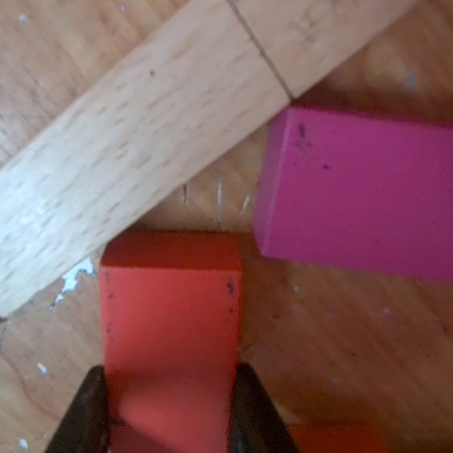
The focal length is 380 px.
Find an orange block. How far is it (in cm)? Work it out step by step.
Position in the image: (169, 275)
Endpoints: (104, 360), (235, 364)
Apparent size = √((235 - 104)² + (364 - 360)²) = 131 px
Actual size ≈ 2.8 cm
Depth = focal length × actual size / apparent size = 380 × 2.8 / 131 = 8.1 cm
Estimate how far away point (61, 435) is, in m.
0.072
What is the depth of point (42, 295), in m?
0.101
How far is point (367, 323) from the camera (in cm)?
9.6
